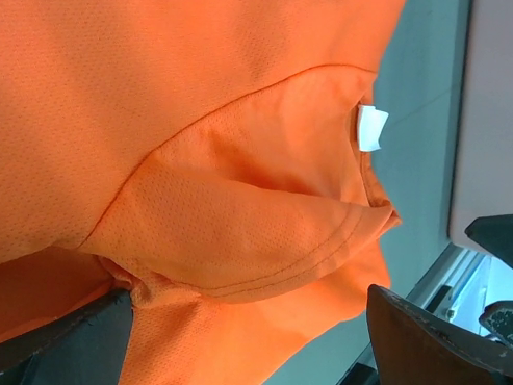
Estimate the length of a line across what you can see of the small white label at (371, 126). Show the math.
Physical span ≈ 2.7 cm
Edge pixels: (369, 150), (373, 106)
Apparent span = √((373 − 369)² + (150 − 106)²) = 44 px
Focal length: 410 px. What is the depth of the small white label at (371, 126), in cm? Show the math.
Depth = focal length × physical span ÷ apparent span = 410 × 2.7 ÷ 44 = 25.2 cm
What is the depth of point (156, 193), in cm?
13.6
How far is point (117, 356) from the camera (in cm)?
13.3
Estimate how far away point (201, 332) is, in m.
0.17
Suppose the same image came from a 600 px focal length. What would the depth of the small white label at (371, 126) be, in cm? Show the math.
Depth = focal length × physical span ÷ apparent span = 600 × 2.7 ÷ 44 = 36.8 cm
